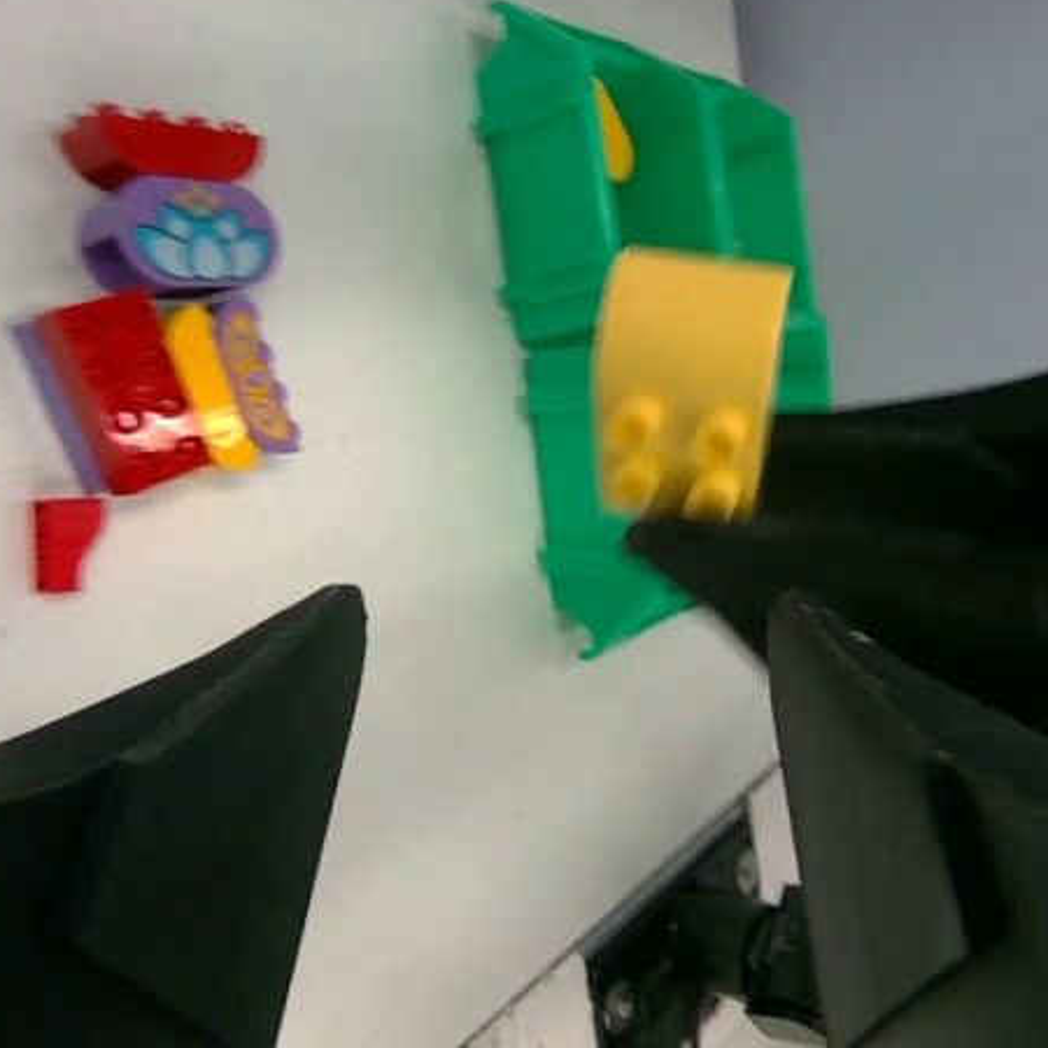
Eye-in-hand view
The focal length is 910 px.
Input: Is a right pan the correct fix for the small red lego at (68, 522) being off-centre?
Output: no
Input: If a lamp at the camera lit two equally pale objects, which would get less light, the yellow lego at (688, 320) or the small red lego at (68, 522)?
Output: the small red lego
Input: If the image were rotated 180 degrees, which side of the small red lego at (68, 522) would the yellow lego at (688, 320) be on, left or right?
Output: left
Input: Should a centred tool travel towards or away from the left side of the frame to grab the yellow lego at (688, 320)?
Output: away from
Input: If a loop walks image rows from top to bottom, which of the yellow lego at (688, 320) or the small red lego at (68, 522) does it hit last?
Output: the small red lego
